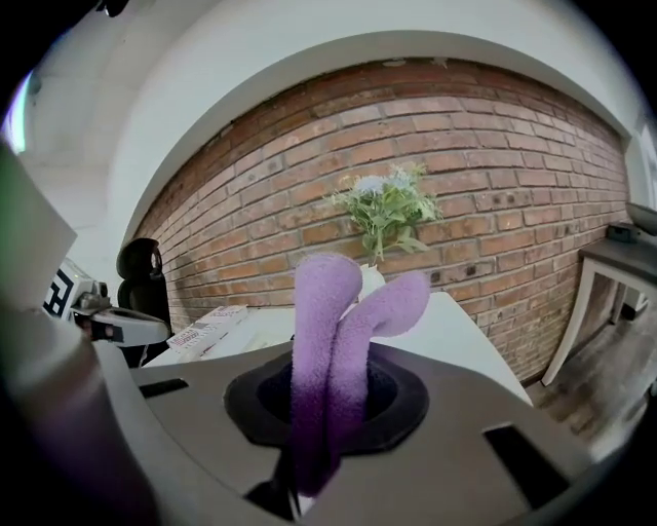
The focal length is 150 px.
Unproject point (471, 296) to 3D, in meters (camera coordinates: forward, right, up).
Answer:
(0.352, 0.409, -0.101)

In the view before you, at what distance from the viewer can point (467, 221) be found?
0.319 metres

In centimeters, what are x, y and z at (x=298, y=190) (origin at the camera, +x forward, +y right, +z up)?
(40.9, -9.3, 20.0)

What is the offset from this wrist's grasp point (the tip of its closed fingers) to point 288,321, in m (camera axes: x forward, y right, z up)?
(0.314, -0.114, -0.118)

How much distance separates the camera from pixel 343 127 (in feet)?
1.116

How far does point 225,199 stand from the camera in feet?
1.571

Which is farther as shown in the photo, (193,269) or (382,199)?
(193,269)

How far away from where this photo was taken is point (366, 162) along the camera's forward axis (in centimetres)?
35.1

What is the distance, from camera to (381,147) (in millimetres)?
332

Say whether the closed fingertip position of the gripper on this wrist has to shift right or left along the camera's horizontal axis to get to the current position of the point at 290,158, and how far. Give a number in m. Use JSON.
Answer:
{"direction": "left", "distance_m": 0.112}

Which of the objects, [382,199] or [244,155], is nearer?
[382,199]

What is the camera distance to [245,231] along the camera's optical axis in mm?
481

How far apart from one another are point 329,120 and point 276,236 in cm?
37.2

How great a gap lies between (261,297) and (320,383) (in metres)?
0.533

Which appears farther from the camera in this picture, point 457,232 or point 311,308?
point 457,232

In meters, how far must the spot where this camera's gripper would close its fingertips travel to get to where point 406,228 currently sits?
0.239

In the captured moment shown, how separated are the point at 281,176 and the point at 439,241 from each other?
1.556ft

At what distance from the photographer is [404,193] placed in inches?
9.13

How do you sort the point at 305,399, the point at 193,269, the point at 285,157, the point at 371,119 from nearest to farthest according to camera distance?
the point at 305,399, the point at 371,119, the point at 285,157, the point at 193,269

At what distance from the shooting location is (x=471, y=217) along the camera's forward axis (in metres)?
0.313

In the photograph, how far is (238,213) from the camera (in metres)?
0.473

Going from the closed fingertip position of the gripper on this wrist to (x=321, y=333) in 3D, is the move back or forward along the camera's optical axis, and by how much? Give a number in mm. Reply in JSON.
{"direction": "back", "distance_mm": 39}

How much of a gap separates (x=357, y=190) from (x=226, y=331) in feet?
1.700

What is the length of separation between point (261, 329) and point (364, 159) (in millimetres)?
540

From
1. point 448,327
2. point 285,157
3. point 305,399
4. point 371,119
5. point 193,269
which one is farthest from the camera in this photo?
point 193,269

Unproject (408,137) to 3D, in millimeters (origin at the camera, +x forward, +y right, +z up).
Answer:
(309, 197, 319)

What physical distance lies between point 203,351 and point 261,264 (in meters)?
0.312
